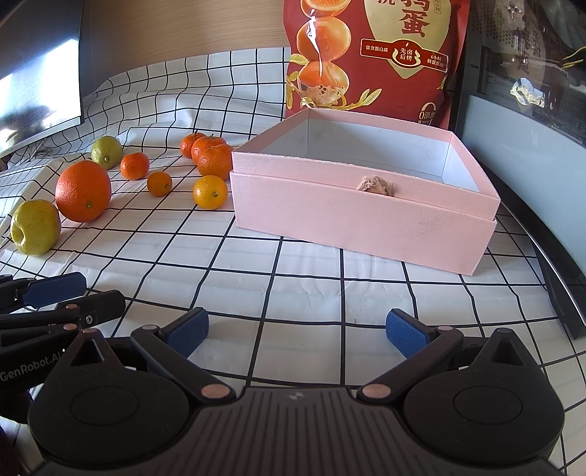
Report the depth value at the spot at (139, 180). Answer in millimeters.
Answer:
322 millimeters
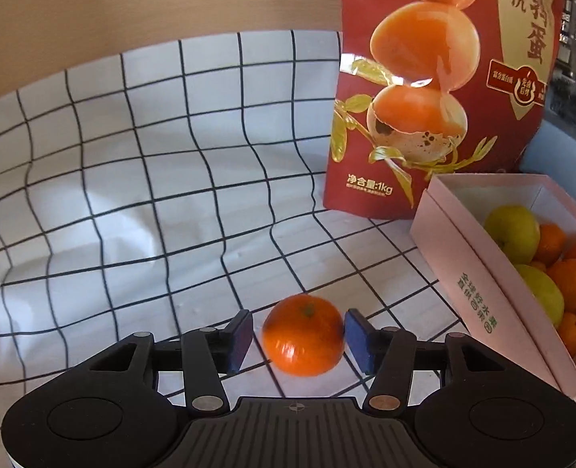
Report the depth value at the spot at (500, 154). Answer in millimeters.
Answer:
232 millimeters
